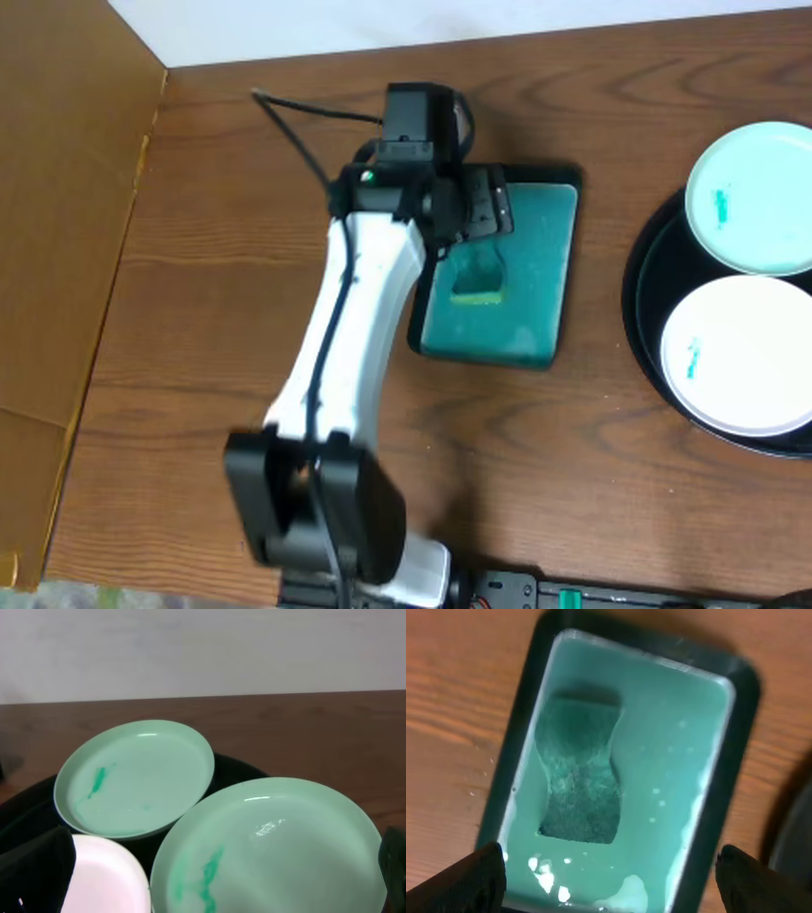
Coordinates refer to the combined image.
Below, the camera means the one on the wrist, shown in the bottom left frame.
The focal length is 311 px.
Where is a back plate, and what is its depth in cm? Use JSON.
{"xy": [136, 779], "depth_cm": 37.4}
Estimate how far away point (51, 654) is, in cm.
60.7
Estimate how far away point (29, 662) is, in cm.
62.1
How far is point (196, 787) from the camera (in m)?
0.351
